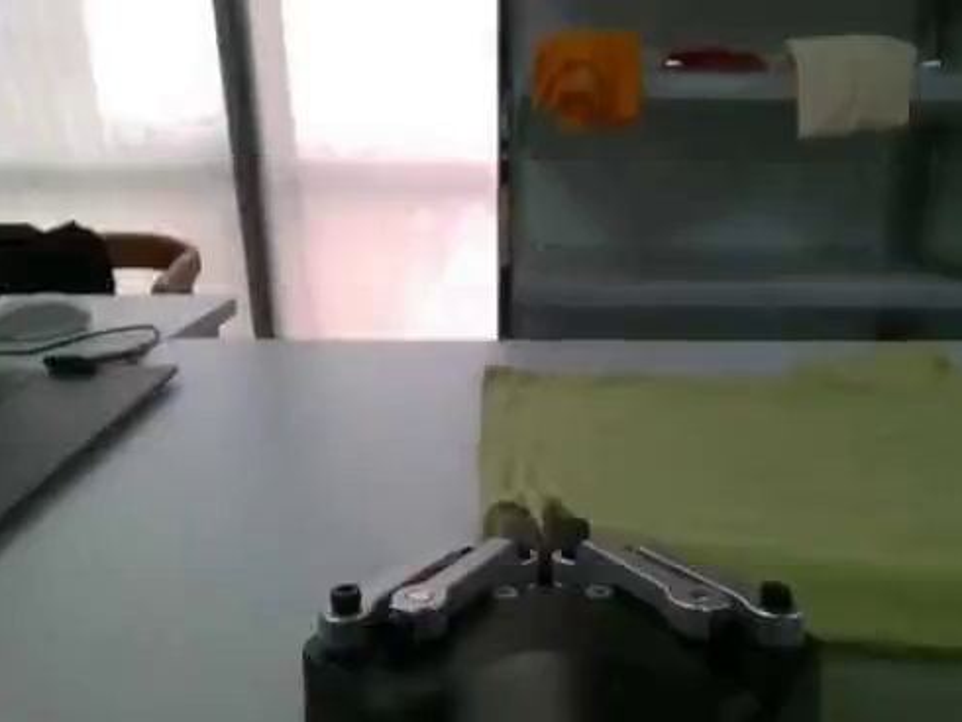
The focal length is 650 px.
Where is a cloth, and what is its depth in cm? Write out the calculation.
Position in the image: (855, 69)
Endpoints: (797, 88), (914, 80)
Size in the image = √((914 - 797)² + (88 - 80)²) = 117 px
Actual size ≈ 19.9 cm
Depth = focal length · actual size / size in the image = 650 · 19.9 / 117 = 110.6 cm
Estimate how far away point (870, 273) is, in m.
1.28
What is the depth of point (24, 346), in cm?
65.2
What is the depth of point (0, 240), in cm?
149.5
